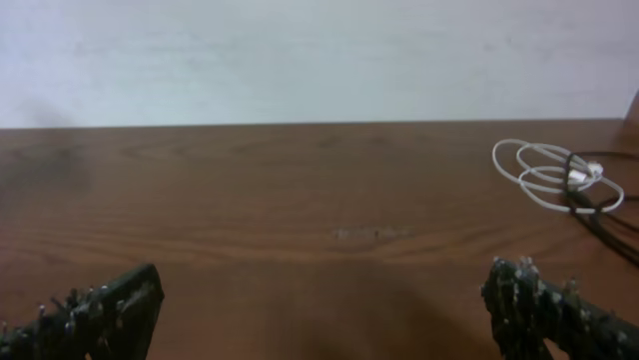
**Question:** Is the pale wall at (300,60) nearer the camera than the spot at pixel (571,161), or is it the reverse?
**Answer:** the spot at pixel (571,161)

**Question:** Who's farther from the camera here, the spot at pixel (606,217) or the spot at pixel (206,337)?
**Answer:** the spot at pixel (606,217)

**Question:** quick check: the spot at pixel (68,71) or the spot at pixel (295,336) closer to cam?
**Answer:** the spot at pixel (295,336)

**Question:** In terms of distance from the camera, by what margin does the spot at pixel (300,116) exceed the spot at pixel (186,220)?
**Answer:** 22.8 centimetres

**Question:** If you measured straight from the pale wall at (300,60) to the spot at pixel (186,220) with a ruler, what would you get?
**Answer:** 33.3 centimetres

